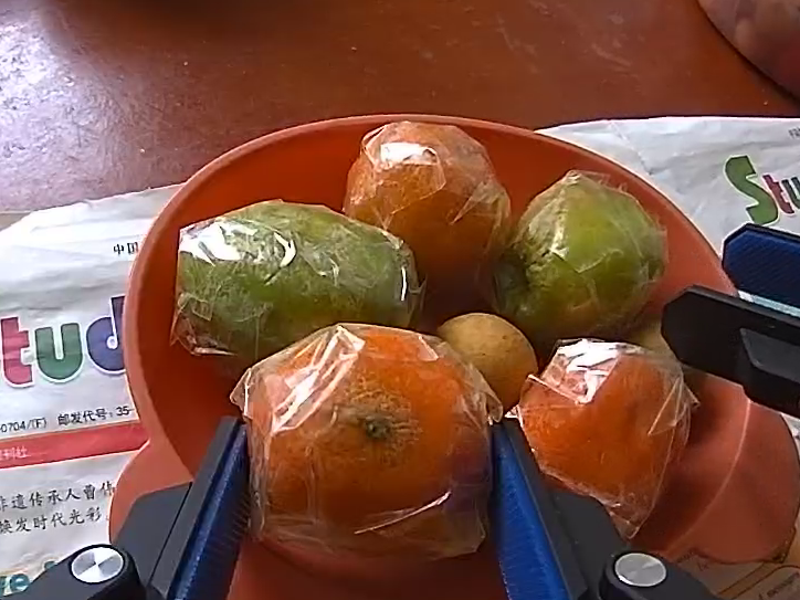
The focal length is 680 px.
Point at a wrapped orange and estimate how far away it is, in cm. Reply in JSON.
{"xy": [366, 440], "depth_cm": 10.1}
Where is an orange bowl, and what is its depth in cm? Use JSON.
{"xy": [233, 176], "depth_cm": 16.7}
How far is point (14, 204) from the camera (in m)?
0.18
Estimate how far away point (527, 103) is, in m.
0.25
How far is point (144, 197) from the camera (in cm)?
18.5
